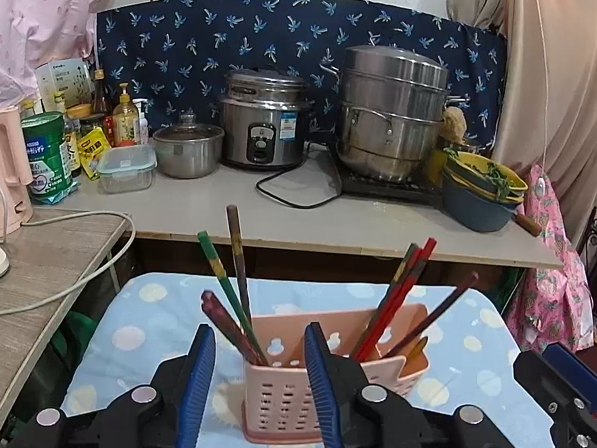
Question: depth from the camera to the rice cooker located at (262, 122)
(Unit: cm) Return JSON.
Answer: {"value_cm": 78.7}

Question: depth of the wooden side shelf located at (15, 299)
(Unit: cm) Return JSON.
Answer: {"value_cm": 38.6}

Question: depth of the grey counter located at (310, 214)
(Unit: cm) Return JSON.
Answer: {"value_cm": 69.2}

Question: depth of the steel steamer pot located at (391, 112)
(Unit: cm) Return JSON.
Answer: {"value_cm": 66.4}

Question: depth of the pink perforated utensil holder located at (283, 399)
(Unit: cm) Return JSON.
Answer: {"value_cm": 26.8}

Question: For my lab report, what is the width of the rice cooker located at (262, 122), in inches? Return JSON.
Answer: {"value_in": 9.0}

